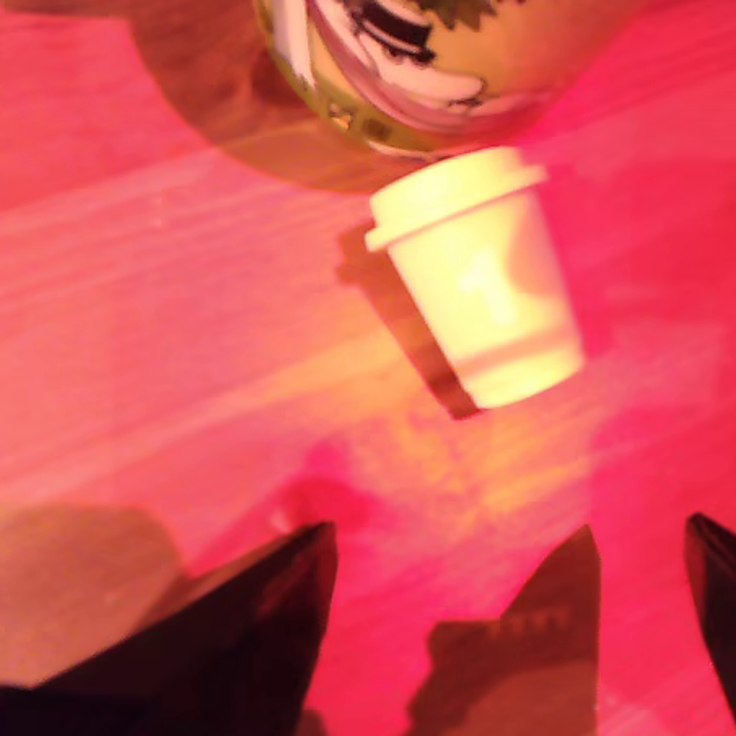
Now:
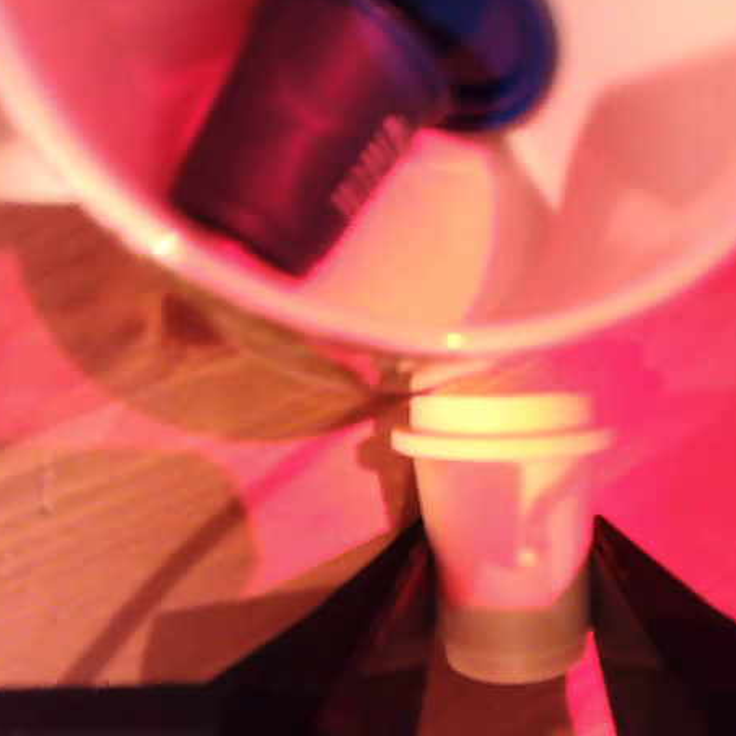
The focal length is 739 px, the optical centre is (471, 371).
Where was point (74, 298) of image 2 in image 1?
[177, 60]
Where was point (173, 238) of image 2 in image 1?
out of view
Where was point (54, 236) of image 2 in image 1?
[160, 9]
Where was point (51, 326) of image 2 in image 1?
[159, 81]
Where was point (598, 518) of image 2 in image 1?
on the gripper
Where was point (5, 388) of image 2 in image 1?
[122, 127]
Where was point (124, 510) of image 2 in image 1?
[222, 234]
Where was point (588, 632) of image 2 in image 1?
on the gripper
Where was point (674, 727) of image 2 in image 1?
on the gripper
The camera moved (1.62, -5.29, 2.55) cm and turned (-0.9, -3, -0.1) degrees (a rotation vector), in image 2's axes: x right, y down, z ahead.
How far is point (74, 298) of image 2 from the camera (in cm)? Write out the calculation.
Match in image 1: (177, 60)
Lens distortion: small
With the camera's turn undone = (177, 60) rotated by (0.9, 3, 0.1) degrees = (220, 52)
Disparity in y = 52 - 298 = -246 px
Pixels from centre = 52 - 371 = -319 px
Depth = (focal length * move down - pixels from centre * move ahead) / disparity = (739 * (-5.29) - (-319) * 2.55) / (-246) = (-3909.31 - (-813.45)) / (-246) = -3095.86 / (-246) = 12.6 cm
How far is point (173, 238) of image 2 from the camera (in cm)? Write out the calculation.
Match in image 1: out of view, so can't triangulate
Depth by eye: about 5.6 cm
